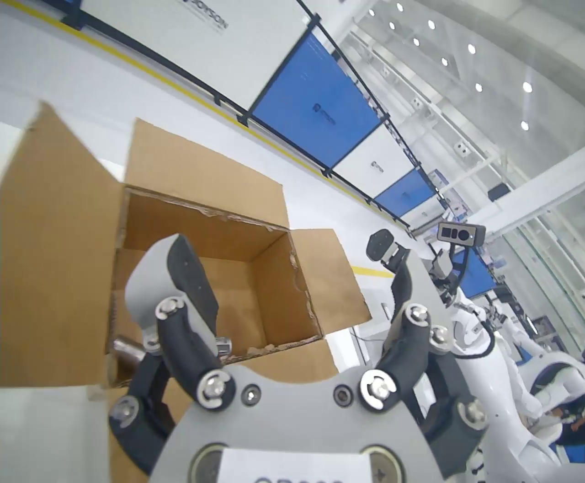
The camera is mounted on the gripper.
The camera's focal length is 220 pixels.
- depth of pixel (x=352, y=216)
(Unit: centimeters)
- 340.9 cm
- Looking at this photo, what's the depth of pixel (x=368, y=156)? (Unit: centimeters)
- 344.1 cm
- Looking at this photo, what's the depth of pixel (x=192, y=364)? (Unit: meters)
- 0.062 m
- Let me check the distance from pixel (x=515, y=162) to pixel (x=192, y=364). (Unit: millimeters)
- 6753 mm
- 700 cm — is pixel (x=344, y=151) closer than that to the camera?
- yes
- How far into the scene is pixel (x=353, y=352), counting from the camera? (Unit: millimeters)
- 669 mm
